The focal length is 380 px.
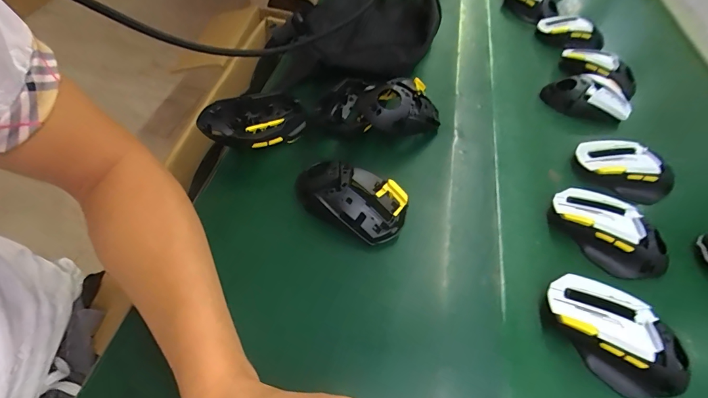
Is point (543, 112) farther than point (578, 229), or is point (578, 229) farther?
point (543, 112)

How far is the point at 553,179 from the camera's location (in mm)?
446

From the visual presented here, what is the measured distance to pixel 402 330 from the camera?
13.83 inches

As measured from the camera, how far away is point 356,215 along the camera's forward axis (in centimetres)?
35.0

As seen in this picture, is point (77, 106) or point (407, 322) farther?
point (407, 322)

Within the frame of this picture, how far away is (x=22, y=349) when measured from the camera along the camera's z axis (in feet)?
1.011

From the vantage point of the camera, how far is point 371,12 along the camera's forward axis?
0.490 meters

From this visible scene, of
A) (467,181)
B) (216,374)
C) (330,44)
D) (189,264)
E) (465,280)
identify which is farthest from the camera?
(330,44)

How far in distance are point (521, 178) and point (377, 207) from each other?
0.208 metres

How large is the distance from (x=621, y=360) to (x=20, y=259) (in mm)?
548

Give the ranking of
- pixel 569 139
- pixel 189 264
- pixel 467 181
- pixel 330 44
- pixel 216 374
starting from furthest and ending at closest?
pixel 569 139, pixel 330 44, pixel 467 181, pixel 189 264, pixel 216 374

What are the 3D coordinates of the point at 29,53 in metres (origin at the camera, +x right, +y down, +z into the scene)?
(-0.207, -0.093, 0.240)

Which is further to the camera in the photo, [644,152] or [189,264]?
[644,152]

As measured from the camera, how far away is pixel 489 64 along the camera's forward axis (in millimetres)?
585

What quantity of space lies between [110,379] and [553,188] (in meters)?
0.444

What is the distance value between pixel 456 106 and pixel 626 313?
1.000 ft

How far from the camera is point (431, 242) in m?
0.365

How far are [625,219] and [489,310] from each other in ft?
0.558

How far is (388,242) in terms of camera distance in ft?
1.172

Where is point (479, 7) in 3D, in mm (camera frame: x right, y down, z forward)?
(238, -362, 710)

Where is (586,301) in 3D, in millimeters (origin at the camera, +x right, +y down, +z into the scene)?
(199, 87, 321)

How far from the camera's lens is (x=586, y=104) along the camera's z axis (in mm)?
509

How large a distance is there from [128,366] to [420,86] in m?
0.394
